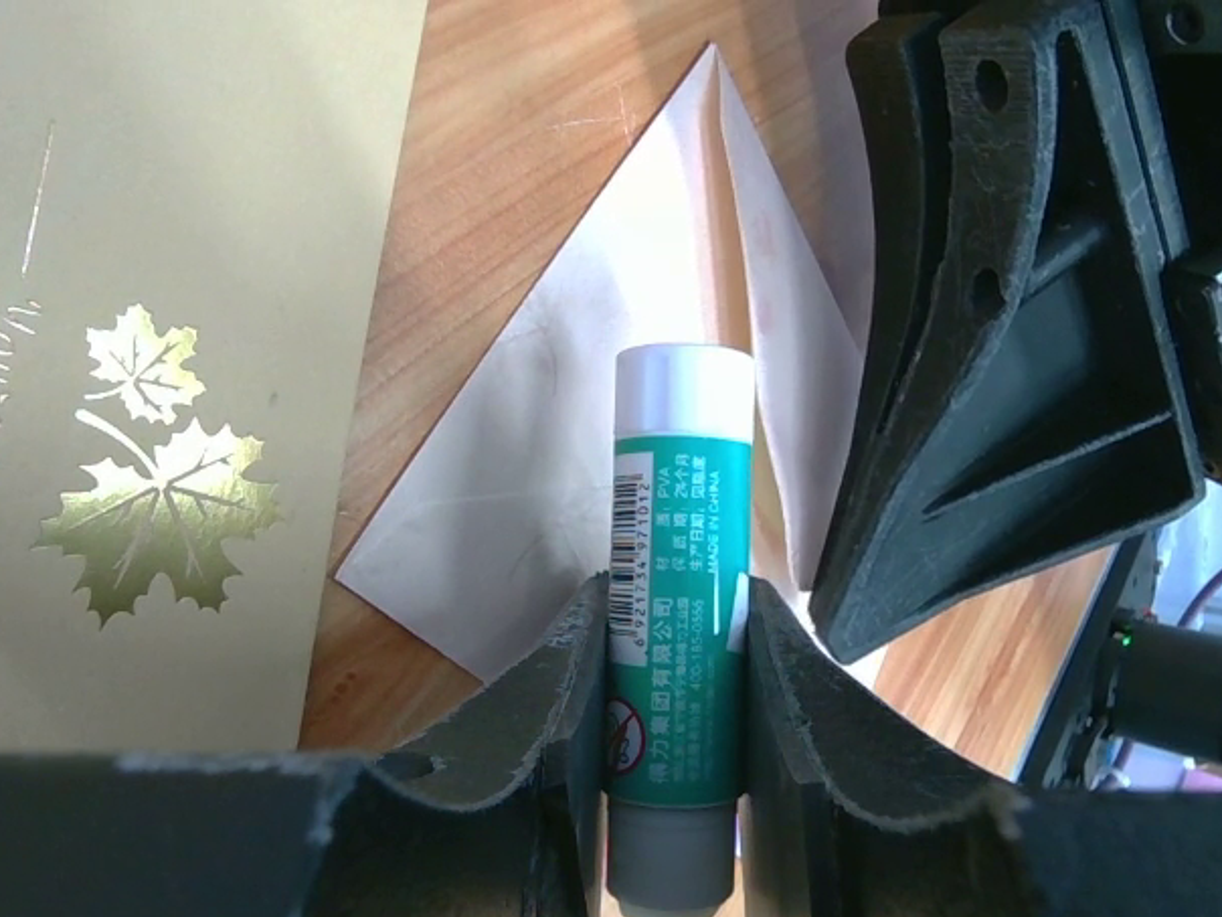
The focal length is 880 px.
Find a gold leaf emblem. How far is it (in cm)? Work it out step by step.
Pixel: (142, 355)
Edges: (145, 308), (145, 420)
Size in the image = 420 - 308 = 112 px
Real size ~ 1.2 cm
Distance from the camera = focal length * real size / size in the image = 880 * 1.2 / 112 = 9.4 cm
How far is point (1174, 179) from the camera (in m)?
0.137
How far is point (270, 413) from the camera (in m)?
0.103
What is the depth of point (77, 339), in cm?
8.7
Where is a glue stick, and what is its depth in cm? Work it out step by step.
Pixel: (684, 383)
Edges: (610, 633), (743, 637)
Size in the image = sqrt((743 - 610)**2 + (637 - 633)**2) = 133 px
Real size ~ 1.8 cm
Distance from the camera = focal length * real size / size in the image = 880 * 1.8 / 133 = 11.9 cm
